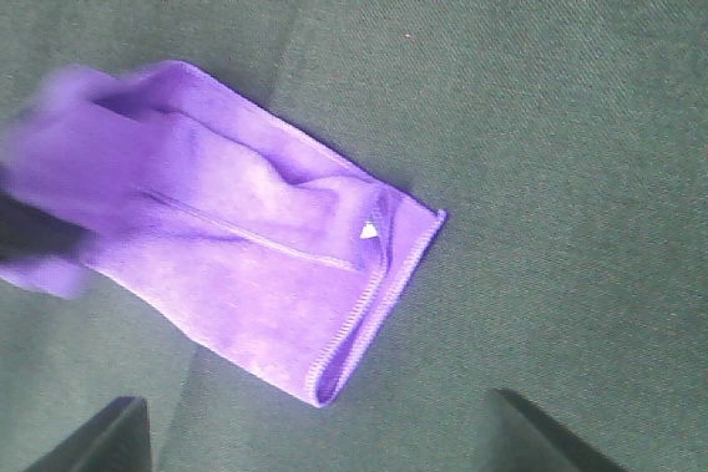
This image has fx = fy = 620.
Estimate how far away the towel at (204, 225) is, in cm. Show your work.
Physical size ≈ 13.6 cm
Edges: (167, 318), (254, 104)
Apparent size = √((254 - 167)² + (318 - 104)²) = 231 px
Distance = focal length × physical size / apparent size = 620 × 13.6 / 231 = 36.5 cm
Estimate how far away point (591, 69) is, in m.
0.31
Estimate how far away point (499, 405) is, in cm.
10.8
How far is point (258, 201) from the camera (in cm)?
35.2
